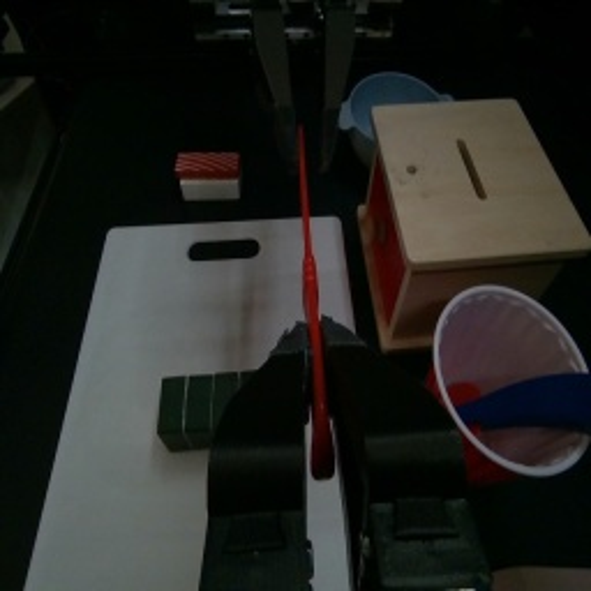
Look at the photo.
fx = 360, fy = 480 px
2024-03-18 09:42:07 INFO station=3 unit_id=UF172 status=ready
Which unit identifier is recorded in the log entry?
UF172

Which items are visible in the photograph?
The photograph shows a cutting board, a green block, a red-and-white block, a slotted box, a blue bowl, a cup containing a blue-handled item, and a thin red object held by a gripper.

What is the depth value of the red-and-white toy at column 206, row 169? A rough figure will do. Don't use digits.
forty-three centimetres

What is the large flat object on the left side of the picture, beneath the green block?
A white cutting board

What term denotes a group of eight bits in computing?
A byte

How far from the camera would you say the point at column 197, row 409 is? A rough figure will do. Don't use digits.
twenty-nine centimetres

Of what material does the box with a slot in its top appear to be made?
It appears to be made of light-coloured wood.

